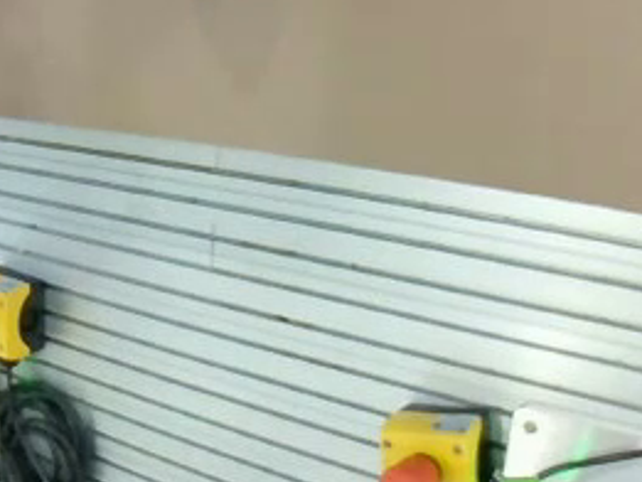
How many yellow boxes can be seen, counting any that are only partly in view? There are two yellow boxes, both partly cut off by the edge of the photo.
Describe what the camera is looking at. The camera looks down at a pale metal surface with long parallel grooves, next to a plain brownish area at the top. Yellow and black boxes sit near the left and bottom edges, one with a red button on it. There is a coil of dark cable in the lower left and a white piece with a green glow and a dark cable in the lower right.
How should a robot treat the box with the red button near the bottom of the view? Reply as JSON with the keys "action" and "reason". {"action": "Keep clear of the button and do not press it unless a stop is intended", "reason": "It looks like an emergency stop, so pressing it could halt the equipment"}
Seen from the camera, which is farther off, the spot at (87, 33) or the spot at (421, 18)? the spot at (87, 33)
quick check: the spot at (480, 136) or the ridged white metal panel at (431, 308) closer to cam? the spot at (480, 136)
